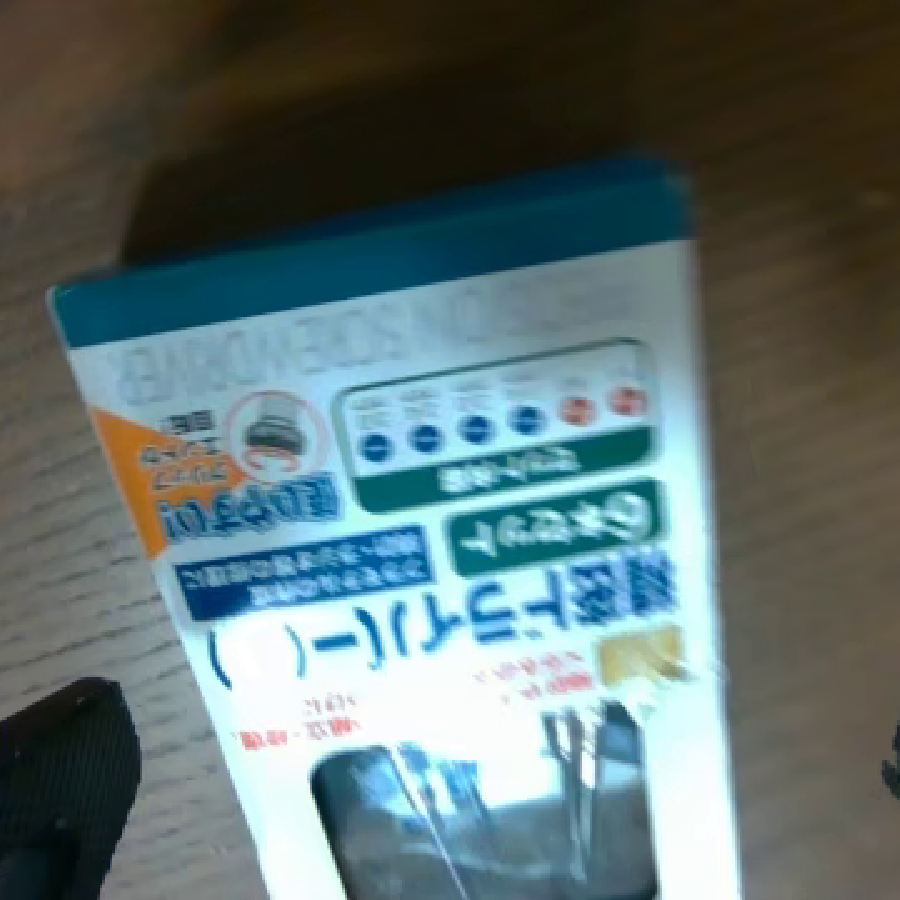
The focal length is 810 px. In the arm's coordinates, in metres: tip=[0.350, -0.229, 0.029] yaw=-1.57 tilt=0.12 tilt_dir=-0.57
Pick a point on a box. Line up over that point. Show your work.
Box: at (393, 388)
Spot straight below the gripper: (491, 662)
Offset right in the image ≈ -0.012 m
Offset up in the image ≈ 0.039 m
Image right, in the arm's axes = (cos(yaw), sin(yaw)) = (cos(-1.57), sin(-1.57)) = (0.001, -1.000)
Image up, in the arm's axes = (-sin(yaw), cos(yaw)) = (1.000, 0.001)
Move = offset right × image right + offset up × image up = -0.012 × (0.001, -1.000) + 0.039 × (1.000, 0.001) = (0.039, 0.012) m
Target = tip + move = (0.350, -0.229) + (0.039, 0.012) = (0.389, -0.217) m
Length of the move = √(0.039² + 0.012²) = 0.041 m
Lined up to begin with (within 0.02 m)? 0.041 ≥ 0.02, so no
